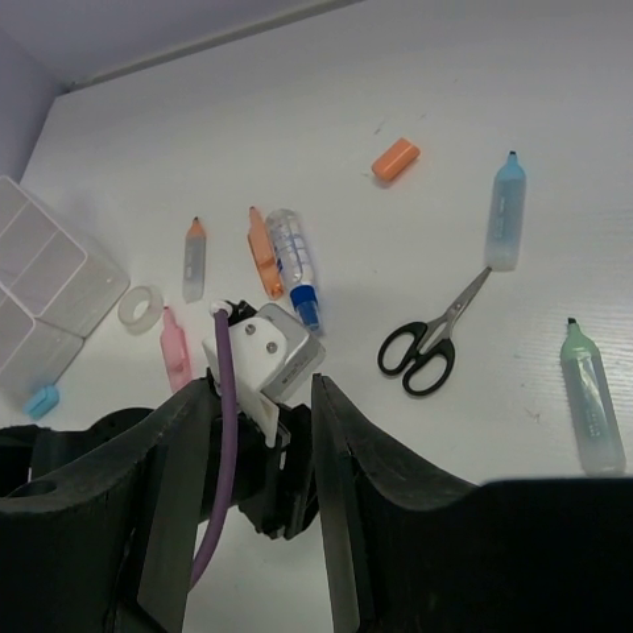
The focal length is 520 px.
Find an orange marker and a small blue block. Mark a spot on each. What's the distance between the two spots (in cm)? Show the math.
Orange marker: pixel (402, 152), depth ≈ 46.9 cm
Small blue block: pixel (45, 398), depth ≈ 60.9 cm
Gap in the image plane ≈ 45.6 cm
Depth gap = 60.9 - 46.9 = 14.0 cm
Distance = √(gap in the image plane² + depth gap²) = √(45.6² + 14.0²) = 47.7 cm
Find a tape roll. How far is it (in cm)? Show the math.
Pixel: (141, 293)
Edges: (124, 324), (159, 289)
Apparent span = √((159 - 124)² + (324 - 289)²) = 49 px
True span ≈ 5.5 cm
Distance = focal length × true span / apparent span = 520 × 5.5 / 49 = 58.4 cm
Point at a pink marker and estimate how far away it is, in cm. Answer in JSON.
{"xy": [174, 346], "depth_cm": 53.7}
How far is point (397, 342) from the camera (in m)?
0.42
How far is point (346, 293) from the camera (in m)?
0.47
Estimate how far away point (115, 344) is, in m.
0.60
